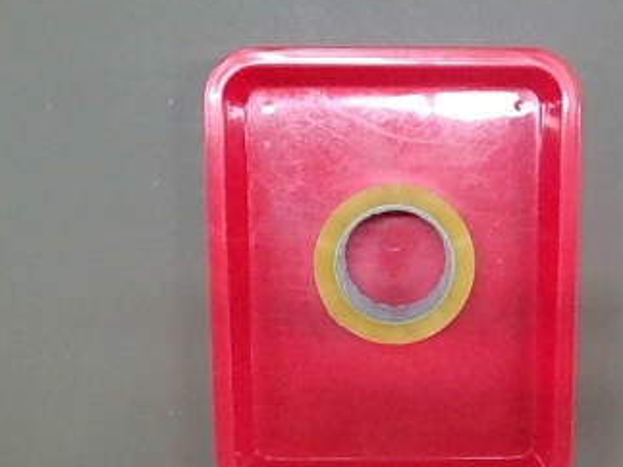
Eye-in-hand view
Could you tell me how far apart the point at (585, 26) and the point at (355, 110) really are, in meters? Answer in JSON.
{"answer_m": 0.180}
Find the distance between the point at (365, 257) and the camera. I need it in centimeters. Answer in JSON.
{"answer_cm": 56.4}
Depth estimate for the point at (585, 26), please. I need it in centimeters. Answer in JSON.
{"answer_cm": 52.8}
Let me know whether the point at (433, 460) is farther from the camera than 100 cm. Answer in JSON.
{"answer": false}
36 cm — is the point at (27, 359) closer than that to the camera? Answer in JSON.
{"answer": false}
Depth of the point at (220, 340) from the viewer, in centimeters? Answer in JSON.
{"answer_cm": 55.4}
